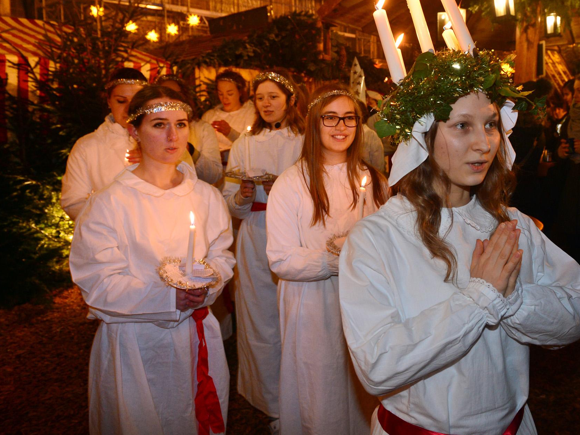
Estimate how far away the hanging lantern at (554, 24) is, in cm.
776.2
